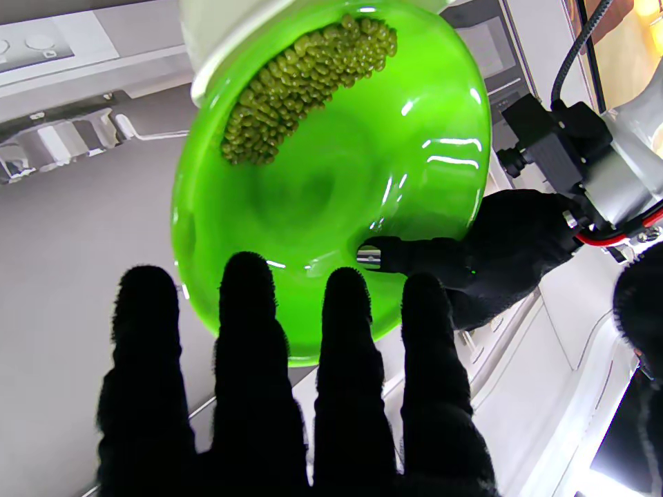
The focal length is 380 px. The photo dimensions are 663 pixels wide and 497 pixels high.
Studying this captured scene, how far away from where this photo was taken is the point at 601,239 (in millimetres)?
209

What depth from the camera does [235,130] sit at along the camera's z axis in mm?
149

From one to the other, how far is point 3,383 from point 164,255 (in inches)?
7.20

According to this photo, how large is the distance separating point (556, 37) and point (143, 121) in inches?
42.43

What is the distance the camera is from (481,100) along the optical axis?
19.4 cm

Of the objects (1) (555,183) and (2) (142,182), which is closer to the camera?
(1) (555,183)

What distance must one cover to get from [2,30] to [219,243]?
397mm

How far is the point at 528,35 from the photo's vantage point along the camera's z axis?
0.944 metres

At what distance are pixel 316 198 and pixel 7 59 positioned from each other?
381 mm

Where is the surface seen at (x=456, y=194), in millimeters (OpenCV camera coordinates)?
(73, -32, 224)

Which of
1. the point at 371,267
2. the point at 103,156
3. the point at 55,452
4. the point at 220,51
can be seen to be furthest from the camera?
the point at 103,156

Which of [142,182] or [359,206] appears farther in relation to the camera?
[142,182]

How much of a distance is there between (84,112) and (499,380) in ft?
2.627

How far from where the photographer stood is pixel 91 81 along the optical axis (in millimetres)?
398

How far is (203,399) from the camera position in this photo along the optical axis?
1.383 feet

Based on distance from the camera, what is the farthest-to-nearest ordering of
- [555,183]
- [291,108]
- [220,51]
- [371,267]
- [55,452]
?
[55,452]
[371,267]
[555,183]
[291,108]
[220,51]

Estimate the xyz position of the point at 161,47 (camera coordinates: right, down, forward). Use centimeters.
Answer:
(-20.3, -23.9, 43.9)

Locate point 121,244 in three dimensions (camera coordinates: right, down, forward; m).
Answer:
(-0.225, -0.004, 0.398)

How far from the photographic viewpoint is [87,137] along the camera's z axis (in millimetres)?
391

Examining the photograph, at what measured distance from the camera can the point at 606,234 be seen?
0.675 feet

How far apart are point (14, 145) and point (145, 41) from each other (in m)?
0.184

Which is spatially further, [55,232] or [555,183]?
[55,232]

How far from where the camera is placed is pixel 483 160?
0.705 feet
